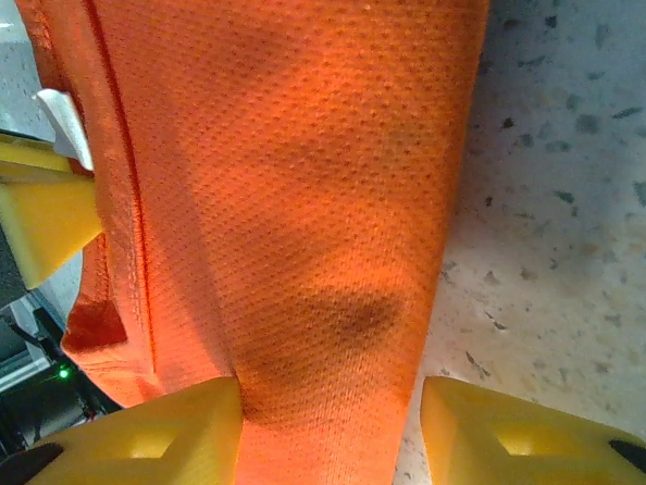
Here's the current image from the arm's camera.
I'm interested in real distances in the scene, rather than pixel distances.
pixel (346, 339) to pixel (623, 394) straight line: 5.0 cm
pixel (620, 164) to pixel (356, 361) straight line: 5.7 cm
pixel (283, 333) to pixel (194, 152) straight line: 4.1 cm
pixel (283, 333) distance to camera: 8.8 cm
